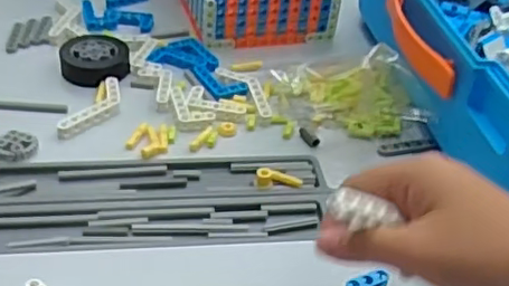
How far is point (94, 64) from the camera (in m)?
0.566
